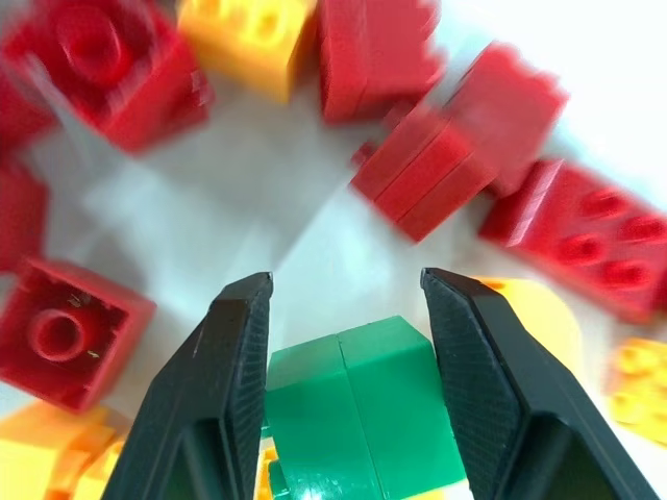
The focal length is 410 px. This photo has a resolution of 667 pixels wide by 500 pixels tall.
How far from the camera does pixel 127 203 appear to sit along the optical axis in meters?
0.122

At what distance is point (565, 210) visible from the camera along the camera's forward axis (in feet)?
0.388

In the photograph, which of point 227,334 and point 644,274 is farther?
point 644,274

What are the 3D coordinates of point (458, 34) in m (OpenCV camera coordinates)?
(0.043, -0.070, 0.133)

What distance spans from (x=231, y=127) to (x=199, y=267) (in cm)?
4.4

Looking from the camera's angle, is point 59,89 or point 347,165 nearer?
point 59,89

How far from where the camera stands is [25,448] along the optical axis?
9.3 cm

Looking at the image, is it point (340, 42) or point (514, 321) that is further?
point (340, 42)

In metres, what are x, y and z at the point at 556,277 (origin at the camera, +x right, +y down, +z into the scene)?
(0.071, 0.009, 0.128)

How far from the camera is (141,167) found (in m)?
0.122

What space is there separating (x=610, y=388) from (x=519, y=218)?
0.223ft

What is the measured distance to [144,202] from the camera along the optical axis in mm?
122

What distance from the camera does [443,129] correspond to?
0.104 meters

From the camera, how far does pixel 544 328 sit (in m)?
0.109

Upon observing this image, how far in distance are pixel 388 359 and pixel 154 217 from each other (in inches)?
3.18

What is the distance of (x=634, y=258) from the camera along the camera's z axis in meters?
0.119

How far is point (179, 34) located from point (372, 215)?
0.072m

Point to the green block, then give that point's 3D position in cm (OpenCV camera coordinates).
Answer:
(363, 410), at (0.7, 3.4, 8.6)
